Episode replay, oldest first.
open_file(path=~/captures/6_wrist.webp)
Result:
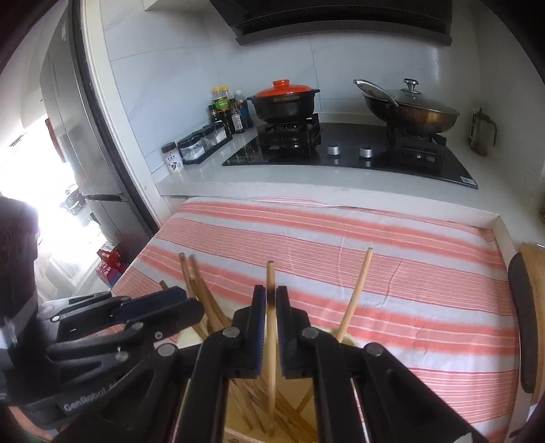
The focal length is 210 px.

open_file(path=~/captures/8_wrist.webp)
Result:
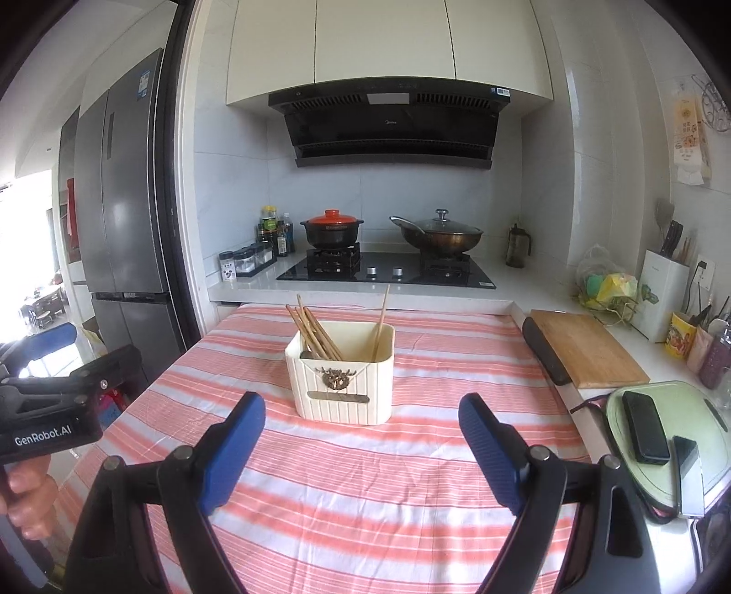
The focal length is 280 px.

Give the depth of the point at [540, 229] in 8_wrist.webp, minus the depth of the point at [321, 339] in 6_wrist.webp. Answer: 85.9cm
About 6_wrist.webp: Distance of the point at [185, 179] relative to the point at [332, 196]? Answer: about 45.3cm
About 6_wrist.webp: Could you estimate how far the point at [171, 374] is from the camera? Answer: about 5.5cm
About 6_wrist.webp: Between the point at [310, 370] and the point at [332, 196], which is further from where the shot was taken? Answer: the point at [332, 196]
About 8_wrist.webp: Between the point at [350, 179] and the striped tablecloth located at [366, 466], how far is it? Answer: about 122.4cm
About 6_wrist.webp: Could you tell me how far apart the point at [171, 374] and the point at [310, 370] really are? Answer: about 5.0cm
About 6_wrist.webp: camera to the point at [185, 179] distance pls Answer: about 61.4cm
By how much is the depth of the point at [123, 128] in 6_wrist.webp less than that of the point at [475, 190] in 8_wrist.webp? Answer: 66.1cm
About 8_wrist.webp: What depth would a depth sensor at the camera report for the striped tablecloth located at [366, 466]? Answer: about 35.5cm
